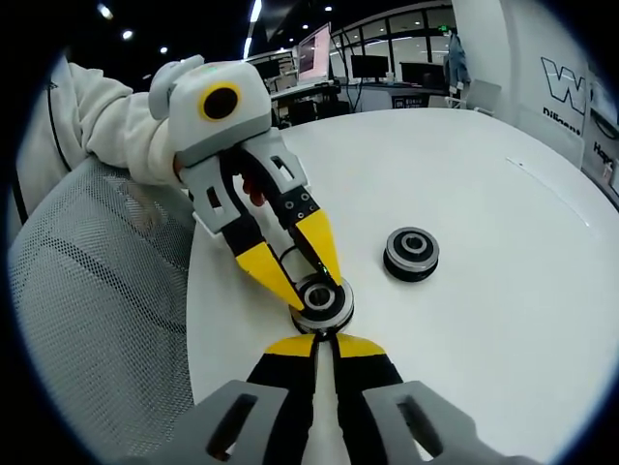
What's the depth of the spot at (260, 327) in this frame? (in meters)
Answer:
0.13 m
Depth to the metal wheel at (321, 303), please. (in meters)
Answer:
0.12 m
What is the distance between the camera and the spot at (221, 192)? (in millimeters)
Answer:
124 mm
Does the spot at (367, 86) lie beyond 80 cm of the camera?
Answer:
yes
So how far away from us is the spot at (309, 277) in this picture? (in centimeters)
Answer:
14 cm
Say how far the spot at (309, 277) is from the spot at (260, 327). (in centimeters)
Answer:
5 cm
